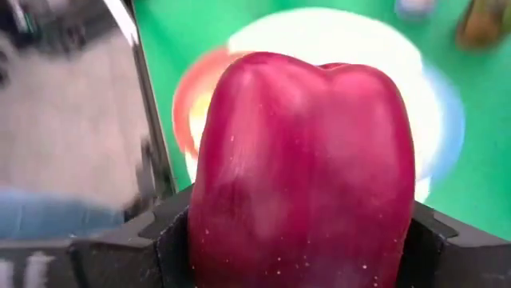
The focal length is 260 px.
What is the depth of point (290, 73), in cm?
6.3
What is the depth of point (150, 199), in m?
0.36
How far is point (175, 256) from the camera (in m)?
0.07
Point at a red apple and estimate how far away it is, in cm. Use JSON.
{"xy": [303, 173], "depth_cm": 6.0}
